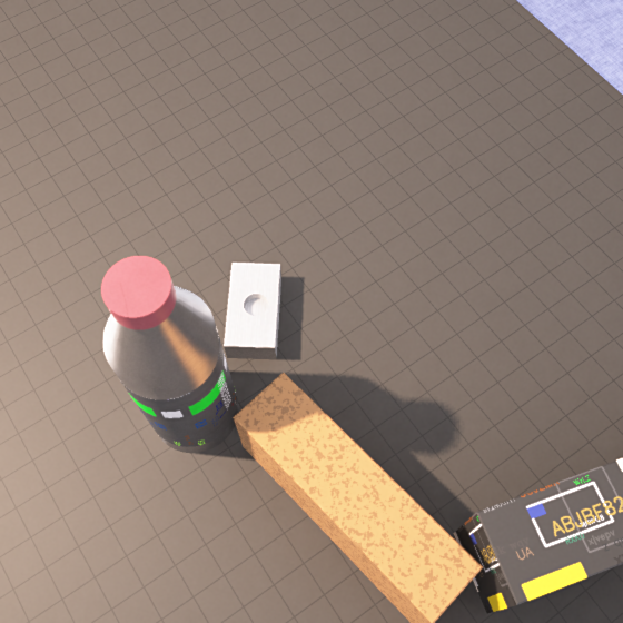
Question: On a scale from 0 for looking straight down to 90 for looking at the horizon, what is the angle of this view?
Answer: 25°

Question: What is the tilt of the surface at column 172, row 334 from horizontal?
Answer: 67°

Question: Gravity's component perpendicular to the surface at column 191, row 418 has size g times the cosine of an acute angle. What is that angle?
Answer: 90°

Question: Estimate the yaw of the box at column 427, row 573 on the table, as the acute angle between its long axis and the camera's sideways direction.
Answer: 46°

